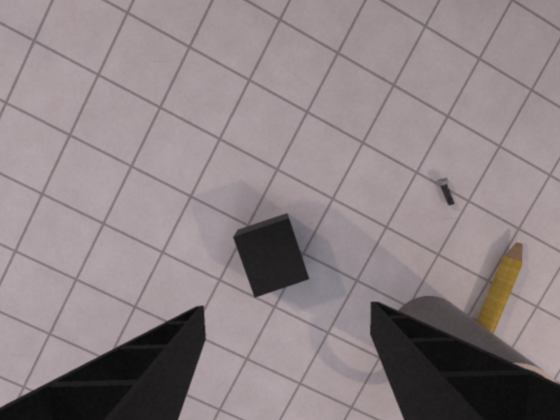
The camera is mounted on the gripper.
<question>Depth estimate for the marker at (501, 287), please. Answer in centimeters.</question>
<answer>25.9 cm.</answer>
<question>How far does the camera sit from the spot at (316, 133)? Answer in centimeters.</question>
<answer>25.0 cm.</answer>
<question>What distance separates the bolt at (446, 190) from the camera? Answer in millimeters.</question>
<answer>252 mm.</answer>
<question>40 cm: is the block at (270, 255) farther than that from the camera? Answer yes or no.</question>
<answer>No.</answer>
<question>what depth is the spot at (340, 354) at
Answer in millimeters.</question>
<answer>278 mm.</answer>
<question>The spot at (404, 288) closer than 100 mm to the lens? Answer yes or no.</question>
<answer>No.</answer>
